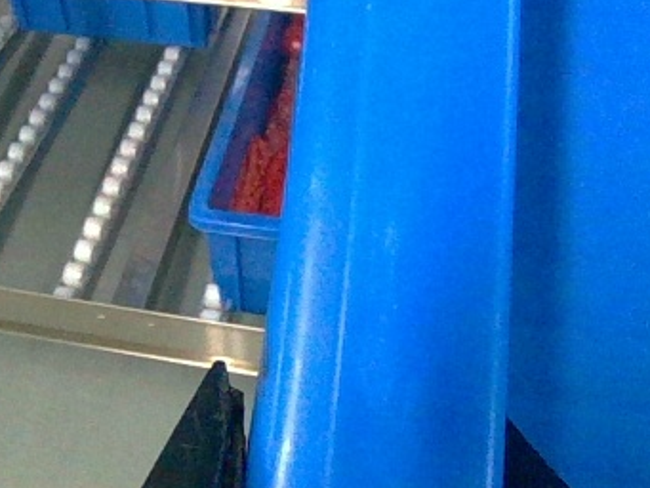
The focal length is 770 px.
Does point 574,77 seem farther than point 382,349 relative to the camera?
Yes

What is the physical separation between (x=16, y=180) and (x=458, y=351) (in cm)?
95.5

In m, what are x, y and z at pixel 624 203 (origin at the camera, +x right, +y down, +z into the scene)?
(0.092, -0.013, 0.245)

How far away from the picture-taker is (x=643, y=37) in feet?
0.848

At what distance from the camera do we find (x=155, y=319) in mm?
912

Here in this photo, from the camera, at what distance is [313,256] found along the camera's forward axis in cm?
7.7

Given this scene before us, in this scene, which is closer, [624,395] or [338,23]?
[338,23]

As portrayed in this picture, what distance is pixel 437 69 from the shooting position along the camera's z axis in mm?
76

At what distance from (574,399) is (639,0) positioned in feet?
0.443

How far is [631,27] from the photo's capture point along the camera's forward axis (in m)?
0.259

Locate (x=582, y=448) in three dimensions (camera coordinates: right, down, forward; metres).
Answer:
(0.071, 0.057, 0.222)

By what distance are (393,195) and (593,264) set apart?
180 mm

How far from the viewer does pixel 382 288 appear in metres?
0.074

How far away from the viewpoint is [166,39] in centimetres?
114.4

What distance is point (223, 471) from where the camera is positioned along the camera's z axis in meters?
0.084

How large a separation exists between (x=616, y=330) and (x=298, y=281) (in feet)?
0.592

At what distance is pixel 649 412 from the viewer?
22.7 cm

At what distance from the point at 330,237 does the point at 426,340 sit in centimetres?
1.4

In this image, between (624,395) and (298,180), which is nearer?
(298,180)

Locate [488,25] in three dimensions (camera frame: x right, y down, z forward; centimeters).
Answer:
(1.6, -2.2, 7.7)
